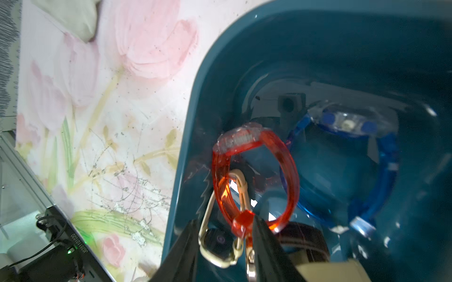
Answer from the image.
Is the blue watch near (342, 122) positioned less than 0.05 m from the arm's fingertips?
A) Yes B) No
B)
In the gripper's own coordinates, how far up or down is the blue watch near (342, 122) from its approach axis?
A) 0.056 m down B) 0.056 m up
B)
